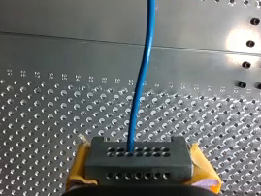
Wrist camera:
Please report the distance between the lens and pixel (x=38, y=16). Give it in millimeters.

418mm

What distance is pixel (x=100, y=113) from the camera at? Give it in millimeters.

455mm

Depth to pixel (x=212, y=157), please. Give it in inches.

18.6in

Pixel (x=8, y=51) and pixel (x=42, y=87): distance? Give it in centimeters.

6.9cm

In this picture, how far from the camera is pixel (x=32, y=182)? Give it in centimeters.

48.5cm

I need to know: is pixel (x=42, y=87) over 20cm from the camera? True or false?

true

